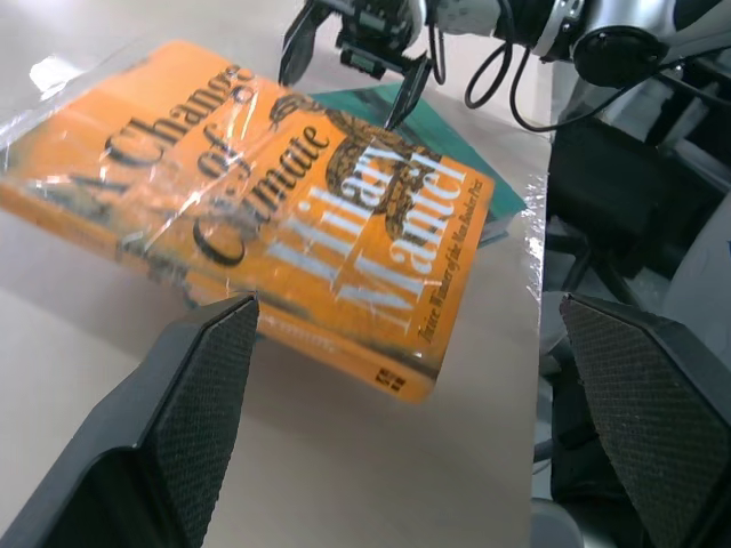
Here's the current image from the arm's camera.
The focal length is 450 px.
camera to point (275, 309) distance pls
[A] 20 cm
[B] 12 cm
A
So how far away from us is point (703, 442) in this picture?
[A] 6 cm
[B] 4 cm
A
Is point (524, 250) further away from the camera than point (251, 320)?
[A] Yes
[B] No
A
Q: distance between point (703, 442) and point (383, 381)?
[A] 9 cm
[B] 15 cm
B
Which one is closer up, point (289, 34) or point (207, 352)?
[A] point (207, 352)
[B] point (289, 34)
A
Depth estimate for point (383, 381), please.
[A] 13 cm
[B] 21 cm
B
how far between point (289, 34) and point (524, 250)
[A] 13 cm
[B] 27 cm
B
